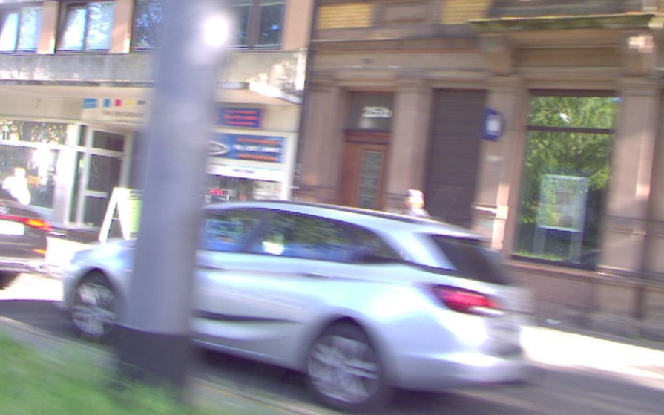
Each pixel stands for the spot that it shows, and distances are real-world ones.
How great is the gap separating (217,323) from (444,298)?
1882 millimetres

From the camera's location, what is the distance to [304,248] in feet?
20.5

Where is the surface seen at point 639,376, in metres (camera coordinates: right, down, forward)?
(3.67, 1.93, 8.71)

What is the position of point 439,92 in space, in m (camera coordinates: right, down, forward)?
(2.09, -2.14, 14.21)

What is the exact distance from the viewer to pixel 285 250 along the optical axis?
6166 mm

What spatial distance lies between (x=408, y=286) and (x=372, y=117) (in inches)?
414

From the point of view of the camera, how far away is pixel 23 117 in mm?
20500

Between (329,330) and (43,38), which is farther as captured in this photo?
(43,38)

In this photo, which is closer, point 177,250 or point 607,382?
point 177,250

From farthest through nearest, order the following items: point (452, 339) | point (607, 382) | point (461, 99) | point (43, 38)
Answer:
point (43, 38)
point (461, 99)
point (607, 382)
point (452, 339)

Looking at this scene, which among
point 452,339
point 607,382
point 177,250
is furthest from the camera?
point 607,382

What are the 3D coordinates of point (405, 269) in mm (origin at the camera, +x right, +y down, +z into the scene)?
(539, 439, 5360)

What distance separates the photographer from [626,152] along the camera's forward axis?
11888 millimetres

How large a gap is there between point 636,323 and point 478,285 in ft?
24.9

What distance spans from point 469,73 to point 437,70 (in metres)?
0.67

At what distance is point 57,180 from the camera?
19.4m

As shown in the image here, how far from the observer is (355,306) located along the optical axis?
5.37 meters

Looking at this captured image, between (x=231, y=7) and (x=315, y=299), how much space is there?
216 centimetres

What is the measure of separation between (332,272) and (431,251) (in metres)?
0.76

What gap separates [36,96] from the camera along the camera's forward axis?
1992 centimetres

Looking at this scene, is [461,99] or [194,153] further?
[461,99]

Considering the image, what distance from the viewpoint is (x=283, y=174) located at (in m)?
15.5

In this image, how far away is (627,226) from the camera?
1176 cm
